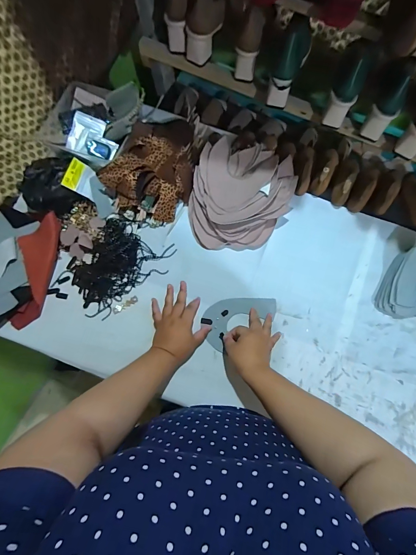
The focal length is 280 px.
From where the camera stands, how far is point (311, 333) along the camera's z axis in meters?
0.62

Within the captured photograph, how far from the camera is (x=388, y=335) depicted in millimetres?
615

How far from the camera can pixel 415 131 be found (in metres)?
0.57

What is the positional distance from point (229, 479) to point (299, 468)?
0.249ft

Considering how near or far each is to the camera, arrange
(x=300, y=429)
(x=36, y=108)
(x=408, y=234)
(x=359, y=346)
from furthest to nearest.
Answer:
(x=36, y=108), (x=408, y=234), (x=359, y=346), (x=300, y=429)

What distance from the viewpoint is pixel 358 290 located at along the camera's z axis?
649 mm

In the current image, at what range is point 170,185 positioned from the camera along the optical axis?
665mm

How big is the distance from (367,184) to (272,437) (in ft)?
1.97

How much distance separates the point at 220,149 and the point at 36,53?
1.635 ft

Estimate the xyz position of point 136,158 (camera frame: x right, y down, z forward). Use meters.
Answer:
(-0.163, -0.272, 0.673)

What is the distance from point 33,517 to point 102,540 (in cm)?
7.7

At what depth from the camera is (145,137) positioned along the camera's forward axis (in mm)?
684

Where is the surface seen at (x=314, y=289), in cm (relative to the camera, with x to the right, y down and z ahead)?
(25.4, 3.1, 65.0)

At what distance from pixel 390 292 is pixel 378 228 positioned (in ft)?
0.55

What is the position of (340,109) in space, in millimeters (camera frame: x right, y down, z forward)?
(285, -357, 607)

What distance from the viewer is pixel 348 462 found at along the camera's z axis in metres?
0.34

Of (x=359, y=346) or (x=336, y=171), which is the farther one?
(x=336, y=171)

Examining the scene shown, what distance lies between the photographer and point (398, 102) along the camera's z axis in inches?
22.45

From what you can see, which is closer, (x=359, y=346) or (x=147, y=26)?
(x=359, y=346)

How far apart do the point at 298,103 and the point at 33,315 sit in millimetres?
786

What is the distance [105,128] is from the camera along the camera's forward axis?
0.73 meters

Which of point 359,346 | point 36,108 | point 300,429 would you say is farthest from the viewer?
point 36,108

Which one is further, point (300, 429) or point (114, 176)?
point (114, 176)
